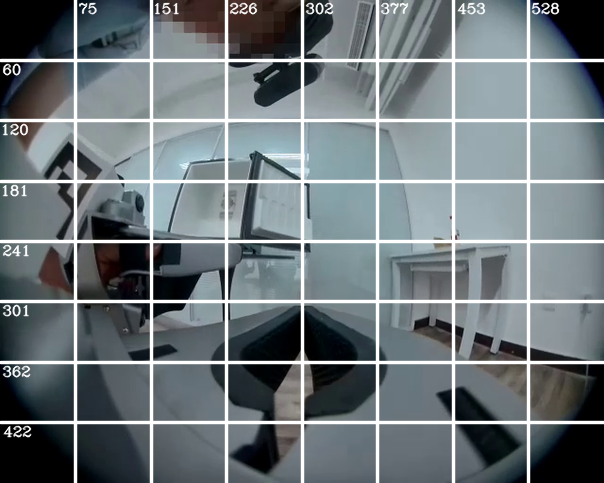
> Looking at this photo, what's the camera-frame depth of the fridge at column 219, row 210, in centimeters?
Estimated at 80.3 centimeters.
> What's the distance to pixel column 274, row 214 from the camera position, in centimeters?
I'd say 66.5 centimeters.
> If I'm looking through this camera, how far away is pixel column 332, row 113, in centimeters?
Somewhere near 151.0 centimeters.
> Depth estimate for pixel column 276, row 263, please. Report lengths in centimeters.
About 119.3 centimeters.
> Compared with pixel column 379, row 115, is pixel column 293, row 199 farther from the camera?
Nope.
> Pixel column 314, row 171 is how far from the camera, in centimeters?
Close to 135.9 centimeters.
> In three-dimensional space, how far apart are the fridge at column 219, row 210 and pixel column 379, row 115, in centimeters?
About 237.3 centimeters.
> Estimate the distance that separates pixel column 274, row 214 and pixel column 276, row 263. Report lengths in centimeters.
Roughly 63.4 centimeters.
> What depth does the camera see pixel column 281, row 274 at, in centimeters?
It's 117.6 centimeters away.
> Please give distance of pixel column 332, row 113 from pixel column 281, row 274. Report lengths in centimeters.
Around 204.4 centimeters, point to point.
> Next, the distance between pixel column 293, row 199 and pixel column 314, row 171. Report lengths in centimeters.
~73.4 centimeters
